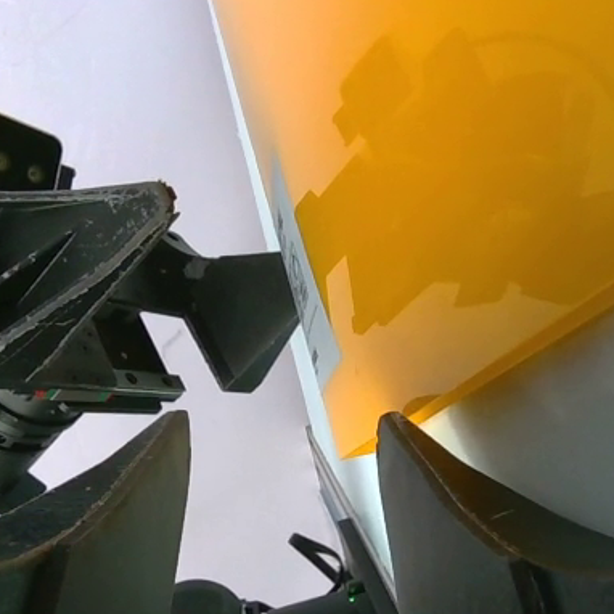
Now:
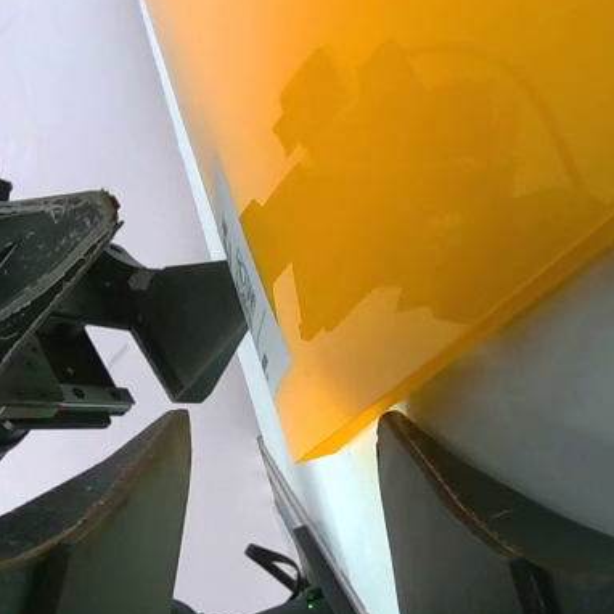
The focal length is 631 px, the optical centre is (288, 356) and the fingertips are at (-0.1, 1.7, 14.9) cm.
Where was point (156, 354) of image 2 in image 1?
[208, 343]
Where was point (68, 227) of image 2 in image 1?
[125, 217]
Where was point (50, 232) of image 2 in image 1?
[108, 221]
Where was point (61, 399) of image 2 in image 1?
[115, 384]
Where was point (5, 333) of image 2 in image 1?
[62, 319]
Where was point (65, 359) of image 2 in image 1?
[119, 344]
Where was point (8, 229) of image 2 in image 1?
[69, 216]
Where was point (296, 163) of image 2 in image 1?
[354, 154]
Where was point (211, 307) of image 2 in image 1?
[263, 299]
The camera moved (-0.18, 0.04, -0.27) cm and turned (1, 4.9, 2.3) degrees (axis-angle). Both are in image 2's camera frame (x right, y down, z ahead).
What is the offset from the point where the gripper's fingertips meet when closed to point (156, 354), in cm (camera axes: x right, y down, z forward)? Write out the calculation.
Match in image 1: (208, 343)
Lens distortion: small
Without the rotation = (208, 343) rotated by (-1, -4.9, -2.3) degrees = (152, 358)
Shift in x = 152 - 156 = -4 px, too small to triangulate
Depth ≈ 28.8 cm
Right of the camera = (x - centre x) · depth / focal length = (156 - 288) · 28.8 / 631 = -6.0 cm
Down from the camera = (y - centre y) · depth / focal length = (354 - 356) · 28.8 / 631 = -0.1 cm
From the fingertips = (right, down, depth) - fingertips = (-6.0, -0.1, 28.8) - (-0.1, 1.7, 14.9) = (-5.9, -1.8, 13.9) cm
Would the fingertips close on that exact spot? no
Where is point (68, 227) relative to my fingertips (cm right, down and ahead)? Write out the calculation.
Match in image 1: (125, 217)
Lens distortion: small
Without the rotation = (125, 217) rotated by (-1, -4.9, -2.3) degrees = (61, 233)
Shift in x = 61 - 68 = -7 px, too small to triangulate
Depth ≈ 18.4 cm
Right of the camera = (x - centre x) · depth / focal length = (68 - 288) · 18.4 / 631 = -6.4 cm
Down from the camera = (y - centre y) · depth / focal length = (227 - 356) · 18.4 / 631 = -3.8 cm
From the fingertips = (right, down, depth) - fingertips = (-6.4, -3.8, 18.4) - (-0.1, 1.7, 14.9) = (-6.3, -5.5, 3.5) cm
Would the fingertips close on that exact spot? no
